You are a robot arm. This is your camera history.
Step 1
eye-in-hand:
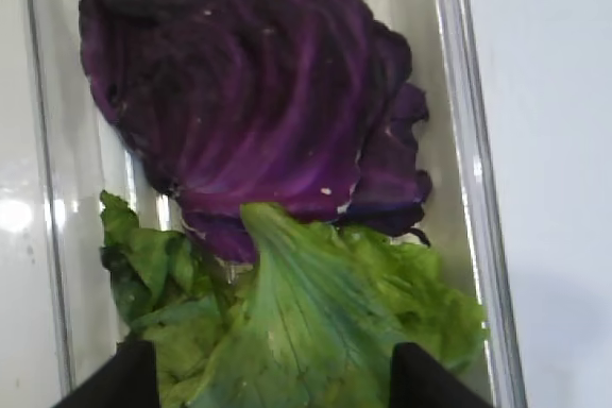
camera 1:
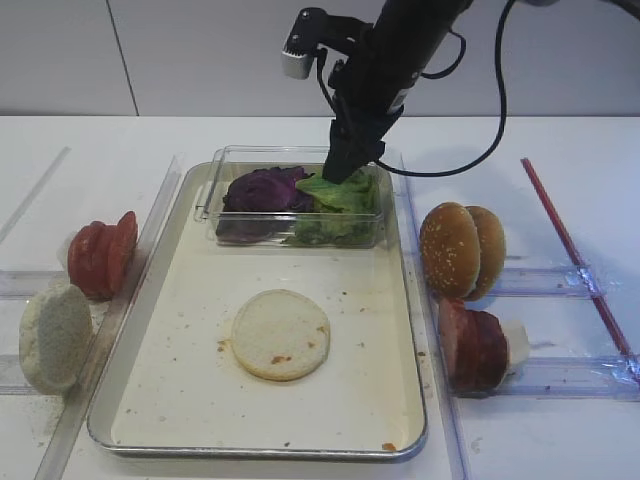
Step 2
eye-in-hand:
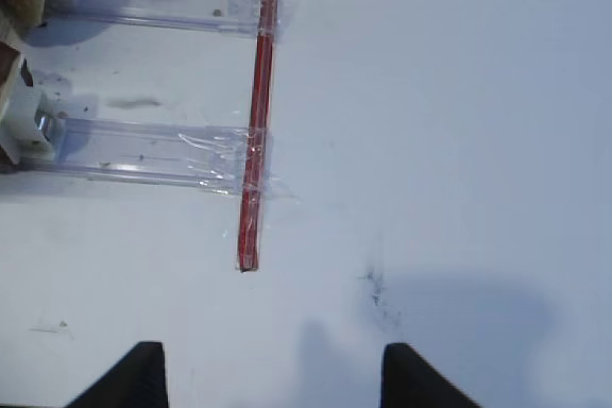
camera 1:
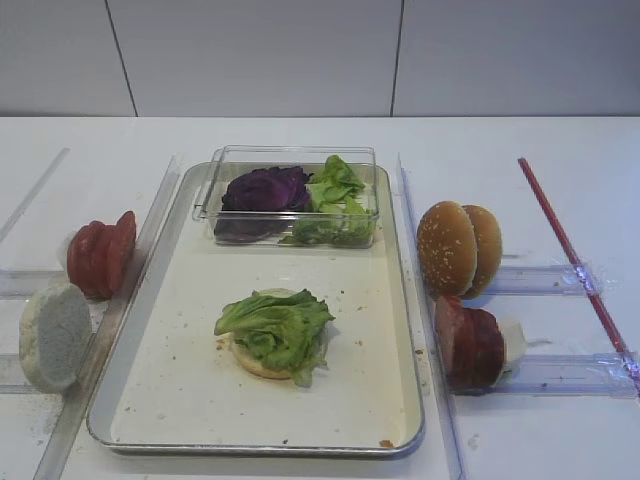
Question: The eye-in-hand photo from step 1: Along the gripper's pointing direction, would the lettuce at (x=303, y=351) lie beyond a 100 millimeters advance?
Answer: No

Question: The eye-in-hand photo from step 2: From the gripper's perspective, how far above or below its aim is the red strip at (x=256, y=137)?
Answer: Looks like 17 millimeters up.

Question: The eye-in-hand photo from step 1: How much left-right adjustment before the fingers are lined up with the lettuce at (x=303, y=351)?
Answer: About 10 millimeters right.

